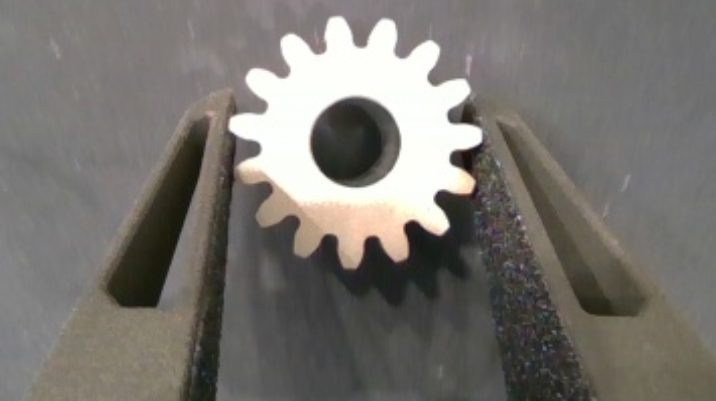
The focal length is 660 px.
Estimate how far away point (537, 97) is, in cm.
13.8
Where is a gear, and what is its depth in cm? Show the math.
Location: (366, 85)
Edges: (324, 53), (401, 259)
Apparent size = √((401 - 324)² + (259 - 53)²) = 220 px
True size ≈ 3.7 cm
Distance = focal length · true size / apparent size = 660 · 3.7 / 220 = 11.1 cm
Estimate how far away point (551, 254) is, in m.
0.085
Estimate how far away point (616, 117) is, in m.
0.138
